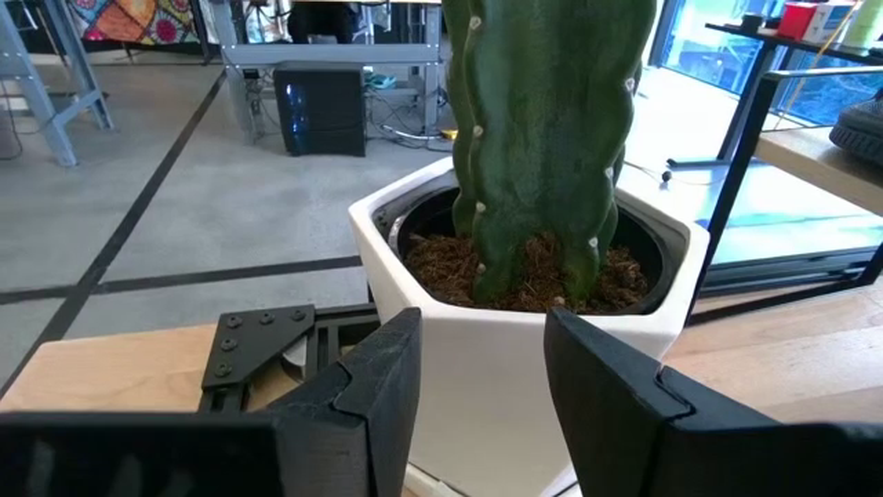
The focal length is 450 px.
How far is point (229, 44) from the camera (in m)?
2.446
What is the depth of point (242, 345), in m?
0.277
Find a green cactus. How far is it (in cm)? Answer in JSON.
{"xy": [547, 53], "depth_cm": 13.0}
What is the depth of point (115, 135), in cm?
274.8
